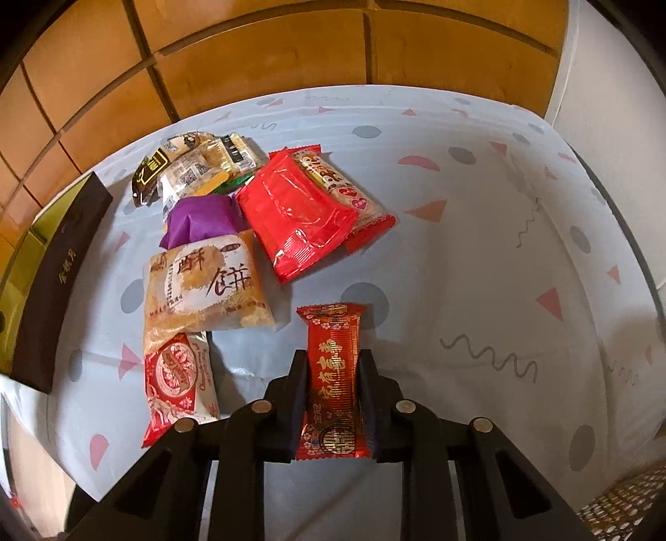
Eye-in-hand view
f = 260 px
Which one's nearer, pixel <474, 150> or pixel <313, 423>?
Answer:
pixel <313, 423>
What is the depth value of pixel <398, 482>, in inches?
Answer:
3.8
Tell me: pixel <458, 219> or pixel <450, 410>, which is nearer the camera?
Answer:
pixel <450, 410>
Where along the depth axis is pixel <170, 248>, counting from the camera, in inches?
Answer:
5.9
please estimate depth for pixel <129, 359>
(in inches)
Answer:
5.4
